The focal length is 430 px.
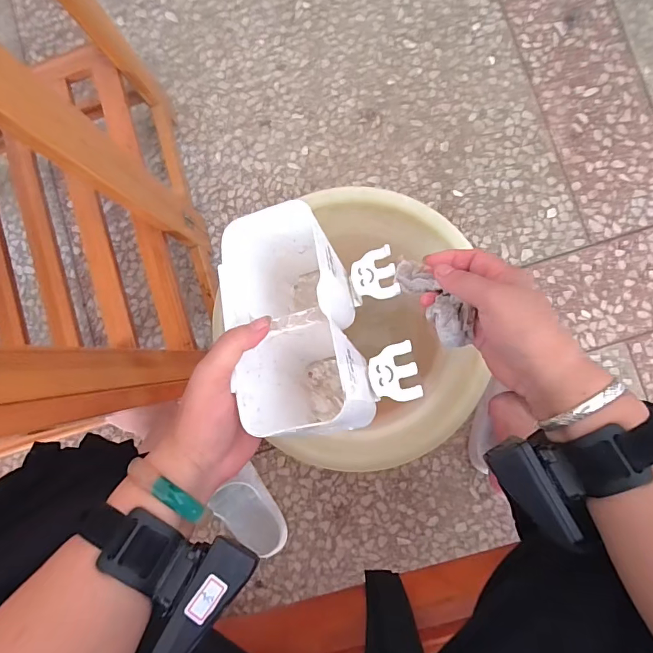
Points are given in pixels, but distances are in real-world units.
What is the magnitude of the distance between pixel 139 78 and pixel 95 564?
0.710 m

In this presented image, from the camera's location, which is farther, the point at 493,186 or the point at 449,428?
the point at 493,186

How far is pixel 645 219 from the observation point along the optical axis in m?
0.770

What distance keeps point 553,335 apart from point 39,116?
1.527 ft

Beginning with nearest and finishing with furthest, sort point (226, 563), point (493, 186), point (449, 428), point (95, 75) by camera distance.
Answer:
point (226, 563) → point (449, 428) → point (95, 75) → point (493, 186)

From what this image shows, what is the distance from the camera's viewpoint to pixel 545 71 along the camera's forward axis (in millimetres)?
792

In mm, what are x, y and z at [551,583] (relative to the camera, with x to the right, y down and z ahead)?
(162, 185, 312)

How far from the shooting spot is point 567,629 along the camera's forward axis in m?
0.299

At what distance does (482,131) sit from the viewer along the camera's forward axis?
0.795 m

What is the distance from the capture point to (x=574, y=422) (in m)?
0.267

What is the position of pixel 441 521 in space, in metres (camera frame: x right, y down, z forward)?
(0.202, 0.342, 0.762)

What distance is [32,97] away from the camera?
0.392 m

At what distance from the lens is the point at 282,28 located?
82.6 centimetres

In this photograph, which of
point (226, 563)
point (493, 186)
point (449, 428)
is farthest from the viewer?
point (493, 186)

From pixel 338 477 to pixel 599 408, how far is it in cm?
58.0

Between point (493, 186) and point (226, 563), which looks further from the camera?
point (493, 186)

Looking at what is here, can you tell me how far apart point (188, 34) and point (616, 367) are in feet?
3.278

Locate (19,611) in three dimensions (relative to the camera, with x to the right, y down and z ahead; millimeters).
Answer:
(-160, 149, 225)

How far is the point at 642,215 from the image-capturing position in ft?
2.529

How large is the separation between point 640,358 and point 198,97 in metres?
0.936

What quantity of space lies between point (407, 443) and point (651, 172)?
686mm

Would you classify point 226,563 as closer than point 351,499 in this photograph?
Yes

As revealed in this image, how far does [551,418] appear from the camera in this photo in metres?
0.281
